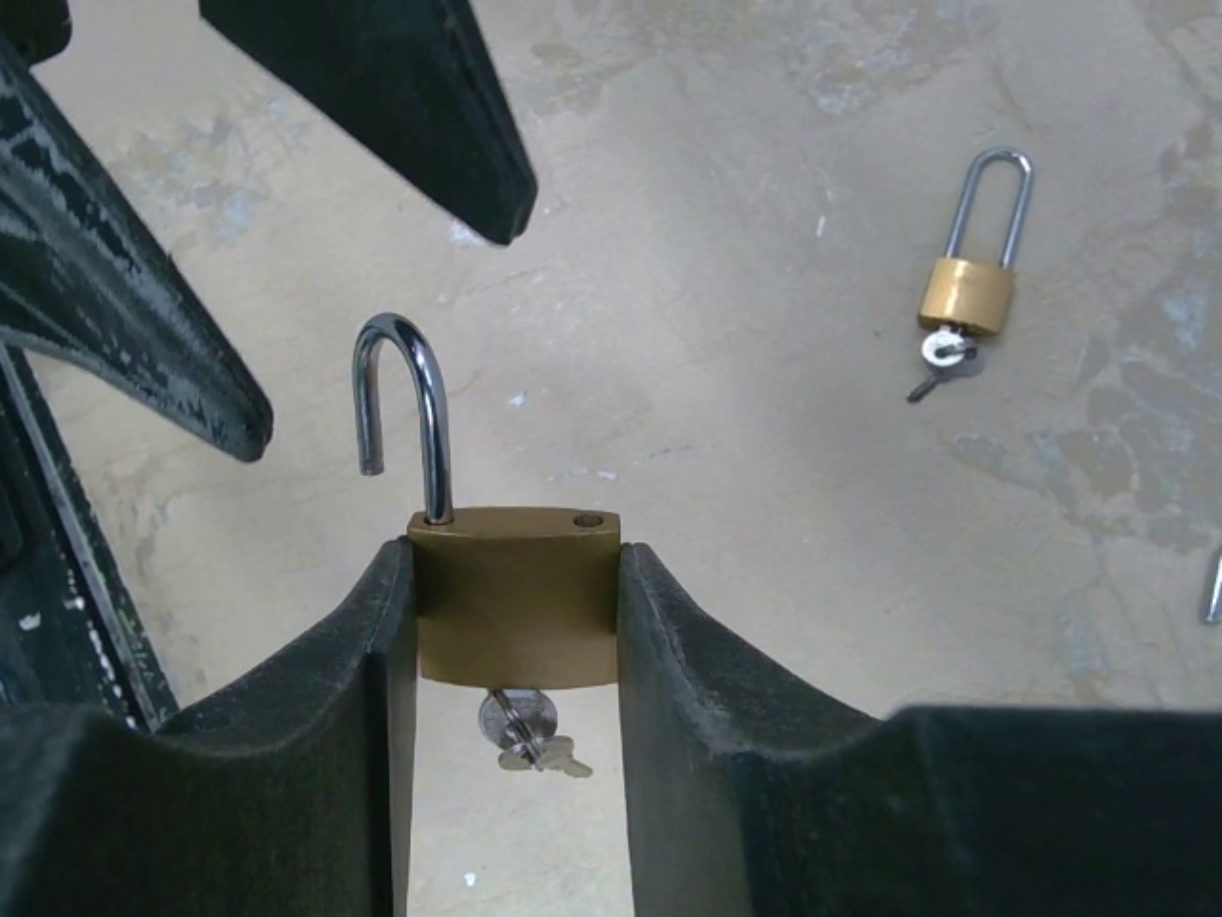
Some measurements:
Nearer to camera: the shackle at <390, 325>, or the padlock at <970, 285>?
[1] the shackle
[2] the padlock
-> 1
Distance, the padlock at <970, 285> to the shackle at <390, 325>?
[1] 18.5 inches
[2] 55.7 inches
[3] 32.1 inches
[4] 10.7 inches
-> 4
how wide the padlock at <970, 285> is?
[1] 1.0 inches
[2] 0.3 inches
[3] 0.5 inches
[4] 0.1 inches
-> 1
